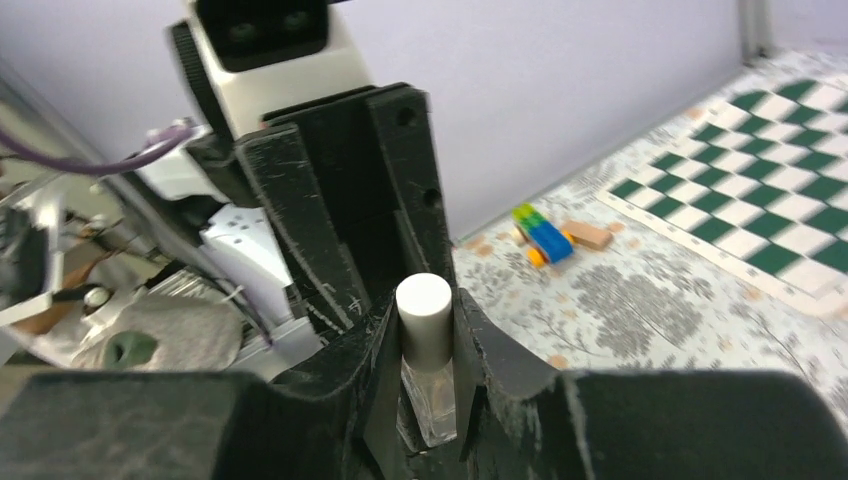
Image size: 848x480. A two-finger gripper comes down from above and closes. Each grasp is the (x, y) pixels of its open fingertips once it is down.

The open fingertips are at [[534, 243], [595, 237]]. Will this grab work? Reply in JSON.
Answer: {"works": false, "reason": "finger_hits_object"}

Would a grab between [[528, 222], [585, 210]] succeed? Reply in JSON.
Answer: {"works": false, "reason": "finger_hits_object"}

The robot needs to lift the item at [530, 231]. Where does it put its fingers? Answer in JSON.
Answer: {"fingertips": [[520, 248], [578, 242]]}

